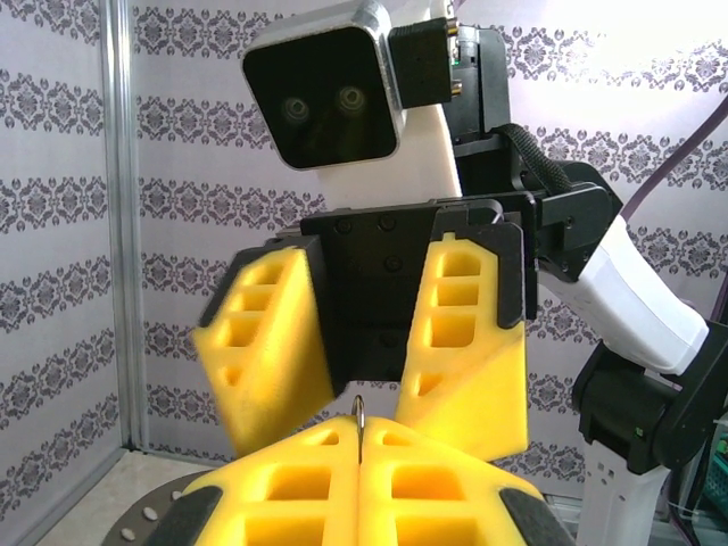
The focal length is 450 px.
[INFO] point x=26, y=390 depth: 64.8 cm
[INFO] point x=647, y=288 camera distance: 31.4 cm
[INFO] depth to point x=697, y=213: 67.9 cm
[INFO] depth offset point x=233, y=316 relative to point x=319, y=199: -62.4 cm
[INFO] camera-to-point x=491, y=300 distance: 11.0 cm
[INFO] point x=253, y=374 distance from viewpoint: 11.0 cm
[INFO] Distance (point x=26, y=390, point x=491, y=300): 76.3 cm
